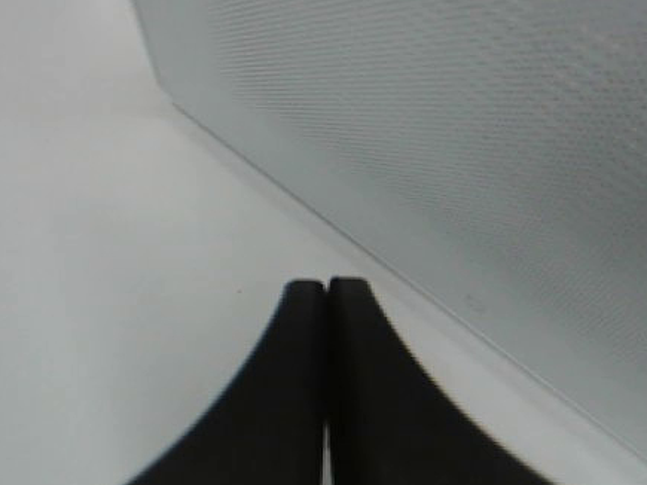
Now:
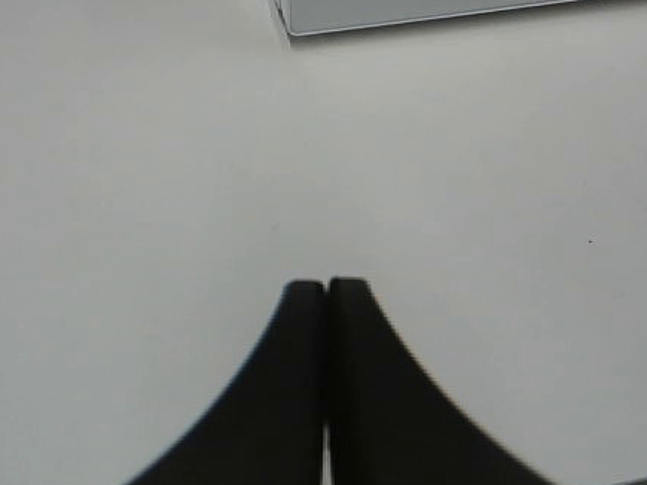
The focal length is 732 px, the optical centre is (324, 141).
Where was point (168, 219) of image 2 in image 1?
out of view
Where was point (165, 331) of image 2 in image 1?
out of view
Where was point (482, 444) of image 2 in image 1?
on the gripper
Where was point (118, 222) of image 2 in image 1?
out of view
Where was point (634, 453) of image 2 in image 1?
out of view
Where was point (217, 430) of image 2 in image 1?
on the gripper
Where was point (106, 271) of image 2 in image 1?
out of view
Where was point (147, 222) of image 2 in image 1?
out of view
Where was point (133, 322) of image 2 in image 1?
out of view
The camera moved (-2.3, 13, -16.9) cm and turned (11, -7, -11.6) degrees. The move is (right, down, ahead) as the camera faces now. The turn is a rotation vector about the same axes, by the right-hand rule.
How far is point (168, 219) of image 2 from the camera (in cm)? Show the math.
In image 1: out of view, so can't triangulate
Estimated depth ~ 42.5 cm
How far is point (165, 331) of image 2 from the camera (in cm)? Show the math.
In image 1: out of view, so can't triangulate
Estimated depth ~ 38.2 cm
